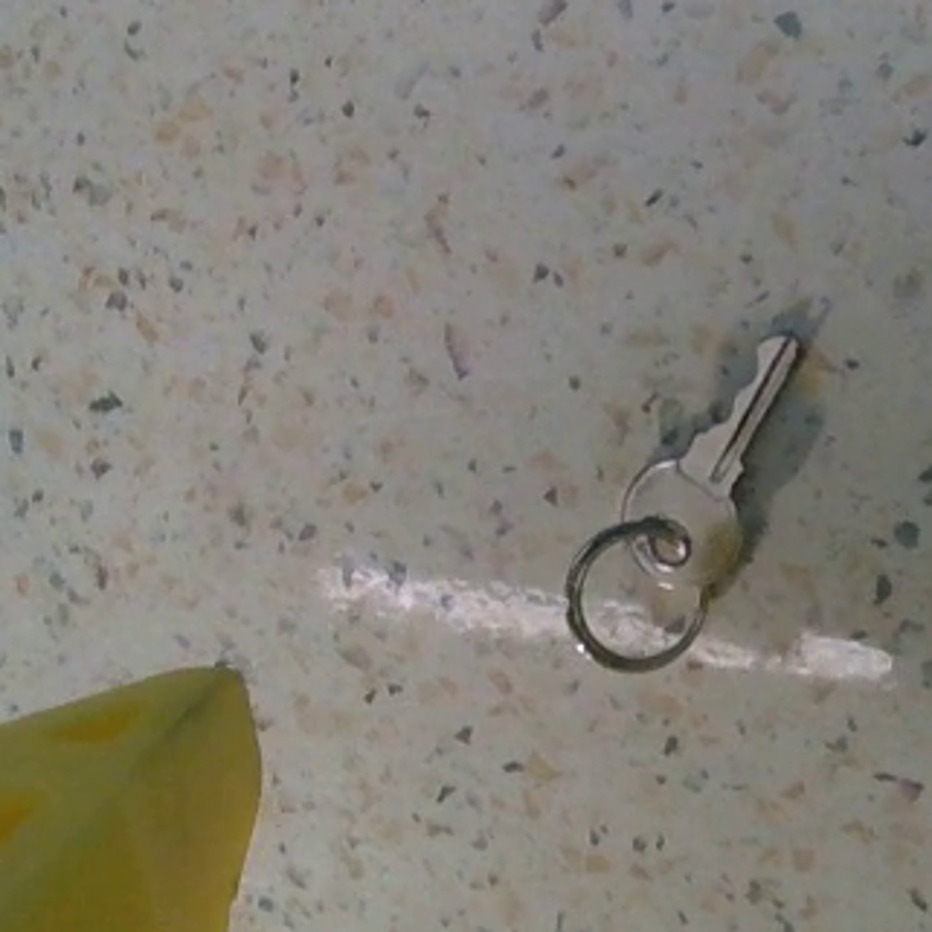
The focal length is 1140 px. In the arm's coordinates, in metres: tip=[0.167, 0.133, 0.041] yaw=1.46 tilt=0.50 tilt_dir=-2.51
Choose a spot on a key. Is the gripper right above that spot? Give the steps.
Key: at (686, 509)
Going straight down, the gripper lands at: (736, 589)
Offset right in the image ~ -0.005 m
Offset up in the image ~ 0.009 m
Image right, in the arm's axes = (cos(yaw), sin(yaw)) = (cos(1.46), sin(1.46)) = (0.111, 0.994)
Image up, in the arm's axes = (-sin(yaw), cos(yaw)) = (-0.994, 0.111)
Move = offset right * image right + offset up * image up = -0.005 * (0.111, 0.994) + 0.009 * (-0.994, 0.111) = (-0.010, -0.004) m
New position = tip + move = (0.167, 0.133) + (-0.010, -0.004) = (0.157, 0.129) m
Length of the move = sqrt((-0.010)**2 + (-0.004)**2) = 0.011 m
Lined up (within 0.02 m)? 0.011 < 0.02, so yes
